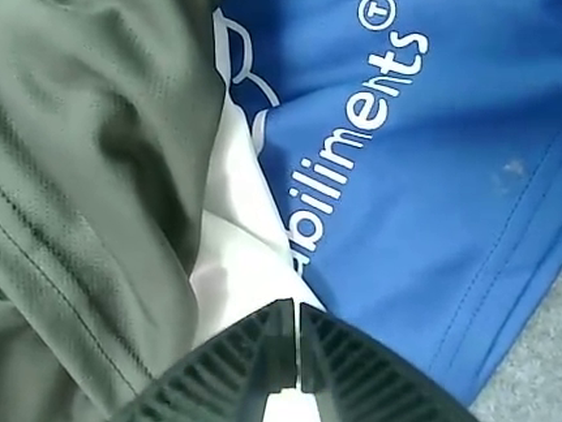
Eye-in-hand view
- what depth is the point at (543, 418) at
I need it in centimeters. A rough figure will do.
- Close to 21 centimeters.
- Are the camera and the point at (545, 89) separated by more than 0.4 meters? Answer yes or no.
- no
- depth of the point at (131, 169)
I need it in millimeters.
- I'd say 173 millimeters.
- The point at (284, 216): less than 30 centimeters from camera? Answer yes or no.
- yes
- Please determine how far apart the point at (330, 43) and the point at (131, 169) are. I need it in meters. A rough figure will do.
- Around 0.08 meters, point to point.
